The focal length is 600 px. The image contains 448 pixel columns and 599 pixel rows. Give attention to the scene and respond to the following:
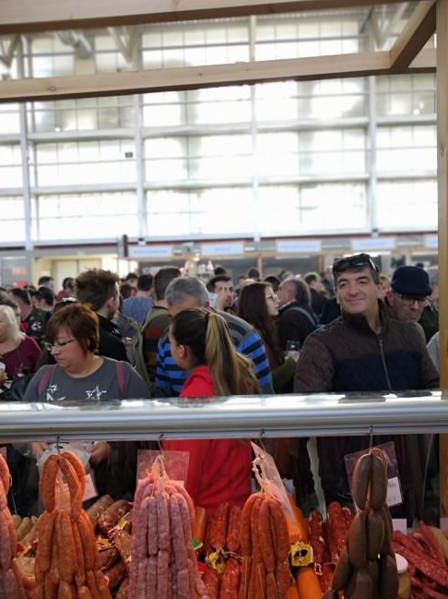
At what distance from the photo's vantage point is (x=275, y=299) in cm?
455

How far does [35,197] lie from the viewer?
22.9m

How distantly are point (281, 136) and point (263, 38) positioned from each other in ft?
12.5

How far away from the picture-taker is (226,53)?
22625 millimetres

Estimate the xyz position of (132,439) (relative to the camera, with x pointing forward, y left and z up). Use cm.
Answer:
(125, 19, -29)

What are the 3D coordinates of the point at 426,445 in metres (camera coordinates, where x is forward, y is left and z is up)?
(1.51, -0.51, -0.37)

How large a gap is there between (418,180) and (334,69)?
21.4 m

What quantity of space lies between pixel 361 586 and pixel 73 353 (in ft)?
5.24

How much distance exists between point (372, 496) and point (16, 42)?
25.3 meters

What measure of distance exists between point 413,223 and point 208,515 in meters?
22.0

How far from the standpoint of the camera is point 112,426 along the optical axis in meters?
1.19

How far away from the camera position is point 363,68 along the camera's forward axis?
239 cm

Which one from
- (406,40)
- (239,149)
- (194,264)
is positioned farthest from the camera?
(239,149)

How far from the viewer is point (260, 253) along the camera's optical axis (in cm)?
1711

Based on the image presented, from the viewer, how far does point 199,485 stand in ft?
5.31

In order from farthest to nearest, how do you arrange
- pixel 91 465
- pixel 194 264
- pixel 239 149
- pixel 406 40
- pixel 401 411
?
pixel 239 149, pixel 194 264, pixel 406 40, pixel 91 465, pixel 401 411

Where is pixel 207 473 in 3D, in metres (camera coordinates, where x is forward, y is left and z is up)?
(1.58, 0.04, -0.46)

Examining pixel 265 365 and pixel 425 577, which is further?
pixel 265 365

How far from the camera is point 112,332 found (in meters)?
3.28

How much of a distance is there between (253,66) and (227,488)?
158 centimetres

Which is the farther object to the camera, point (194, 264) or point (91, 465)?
point (194, 264)

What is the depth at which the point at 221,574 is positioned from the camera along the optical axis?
147cm

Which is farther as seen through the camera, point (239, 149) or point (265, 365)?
point (239, 149)
